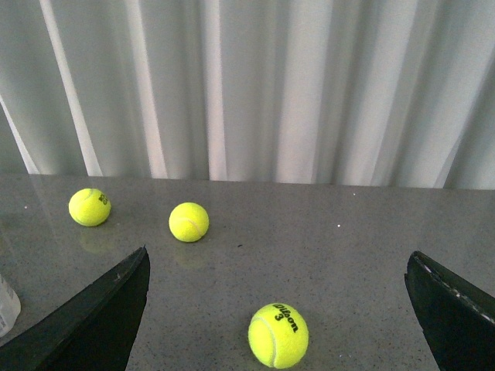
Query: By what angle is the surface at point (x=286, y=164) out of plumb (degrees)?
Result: 2
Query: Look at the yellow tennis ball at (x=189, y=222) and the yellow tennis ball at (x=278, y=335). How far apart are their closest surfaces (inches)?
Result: 7.9
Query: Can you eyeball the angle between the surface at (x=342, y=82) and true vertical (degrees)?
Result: 3
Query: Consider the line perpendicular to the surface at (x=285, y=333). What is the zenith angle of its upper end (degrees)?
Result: 28
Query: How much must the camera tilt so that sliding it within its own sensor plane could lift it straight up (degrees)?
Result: 29
